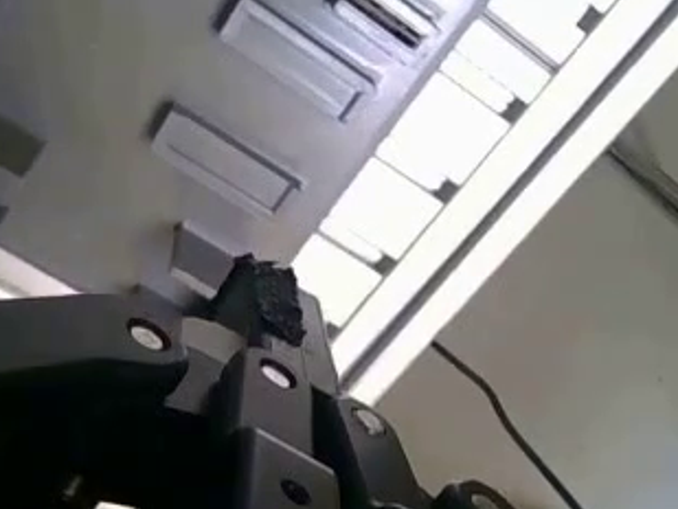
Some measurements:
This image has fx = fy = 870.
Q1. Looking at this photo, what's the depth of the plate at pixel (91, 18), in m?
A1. 0.307 m

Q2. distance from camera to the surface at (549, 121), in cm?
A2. 35.1 cm

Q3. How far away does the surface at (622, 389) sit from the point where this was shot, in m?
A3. 1.404 m

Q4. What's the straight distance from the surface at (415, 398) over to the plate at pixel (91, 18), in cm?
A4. 112.9 cm

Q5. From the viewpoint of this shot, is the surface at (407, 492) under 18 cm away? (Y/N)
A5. Y

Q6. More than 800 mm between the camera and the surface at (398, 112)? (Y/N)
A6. N

